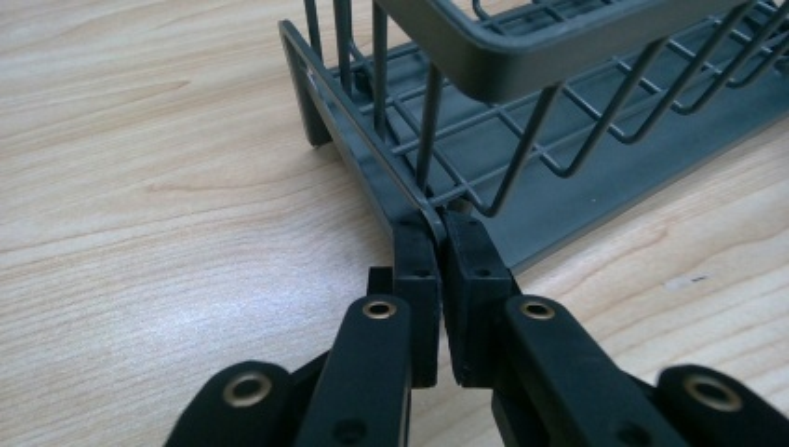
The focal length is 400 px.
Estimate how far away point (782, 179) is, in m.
0.182
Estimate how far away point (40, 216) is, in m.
0.151
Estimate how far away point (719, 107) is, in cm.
18.5
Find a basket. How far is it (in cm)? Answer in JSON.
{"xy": [471, 135], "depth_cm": 16.4}
